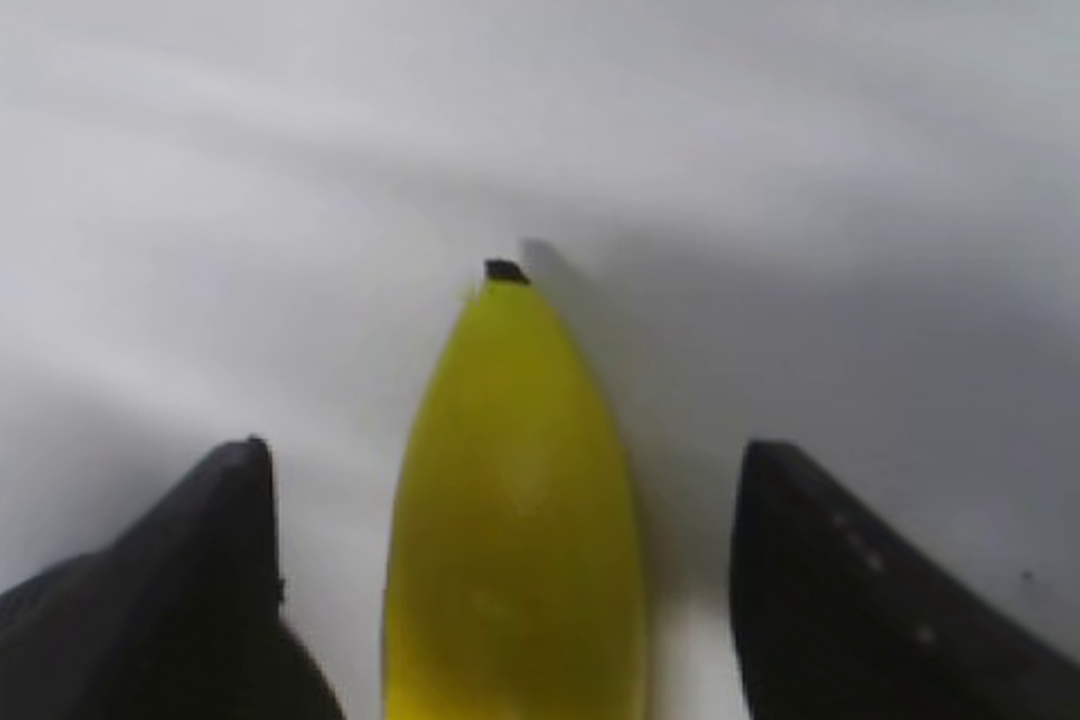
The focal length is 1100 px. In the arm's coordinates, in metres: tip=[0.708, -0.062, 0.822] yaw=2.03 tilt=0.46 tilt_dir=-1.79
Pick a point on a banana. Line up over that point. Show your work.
Banana: at (518, 570)
Spot straight below the gripper: (538, 513)
Offset right in the image ≈ -0.001 m
Offset up in the image ≈ -0.006 m
Image right, in the arm's axes = (cos(yaw), sin(yaw)) = (cos(2.03), sin(2.03)) = (-0.443, 0.896)
Image up, in the arm's axes = (-sin(yaw), cos(yaw)) = (-0.896, -0.443)
Move = offset right × image right + offset up × image up = -0.001 × (-0.443, 0.896) + (-0.006) × (-0.896, -0.443) = (0.006, 0.002) m
Target = tip + move = (0.708, -0.062) + (0.006, 0.002) = (0.714, -0.060) m
Length of the move = √(0.006² + 0.002²) = 0.006 m
Lined up to begin with (within 0.02 m)? 0.006 < 0.02, so yes
